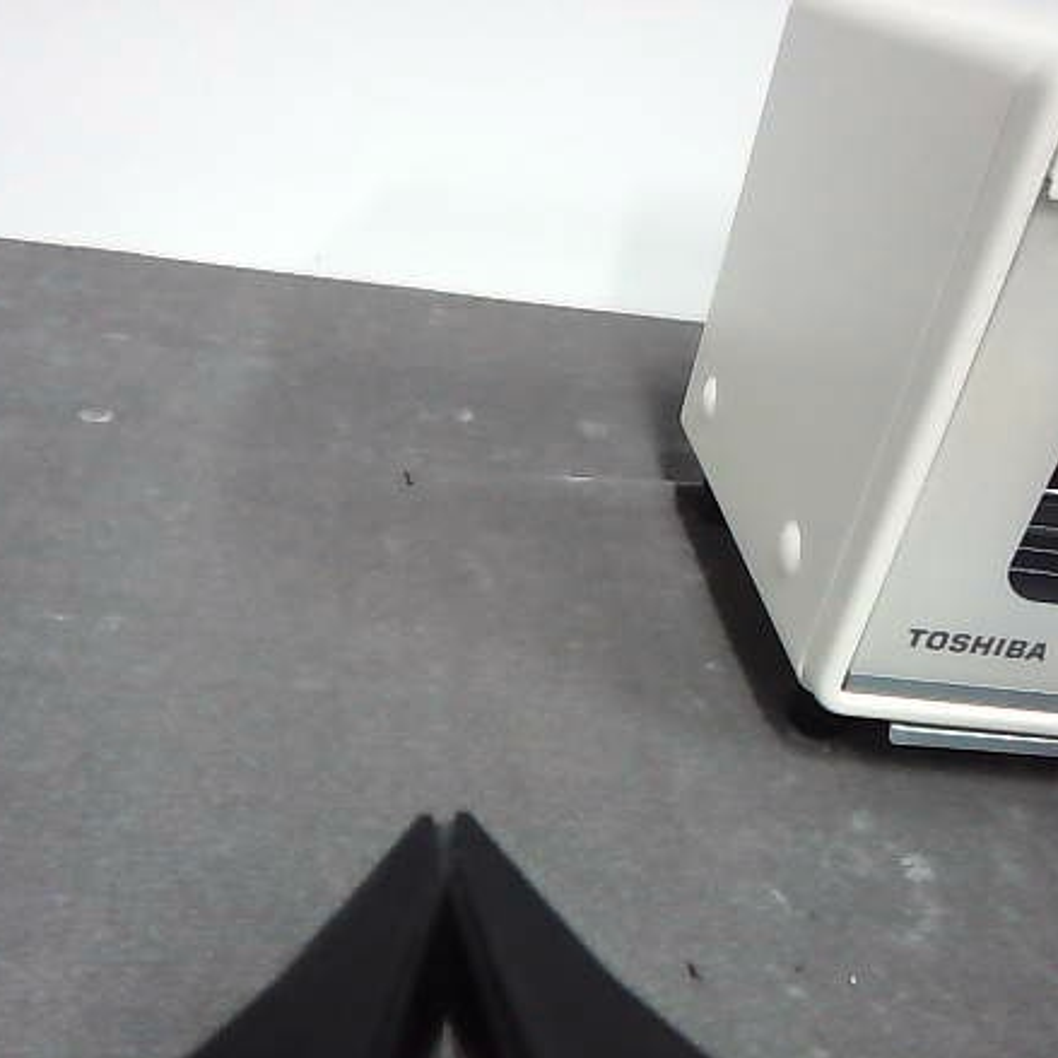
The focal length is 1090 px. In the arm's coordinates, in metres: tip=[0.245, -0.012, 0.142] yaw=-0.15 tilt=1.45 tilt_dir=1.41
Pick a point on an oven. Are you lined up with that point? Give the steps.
Oven: pixel (960, 410)
Spot straight below the gripper: below the picture
Error right in the picture ≈ 0.128 m
Error up in the picture ≈ 0.169 m
Picture right, in the arm's axes = (cos(yaw), sin(yaw)) = (cos(-0.15), sin(-0.15)) = (0.989, -0.149)
Picture up, in the arm's axes = (-sin(yaw), cos(yaw)) = (0.149, 0.989)
Move = error right × picture right + error up × picture up = 0.128 × (0.989, -0.149) + 0.169 × (0.149, 0.989) = (0.152, 0.148) m
Goal = tip + move = (0.245, -0.012) + (0.152, 0.148) = (0.397, 0.136) m
Length of the move = √(0.152² + 0.148²) = 0.212 m
Lined up (within 0.02 m)? 0.212 ≥ 0.02, so no
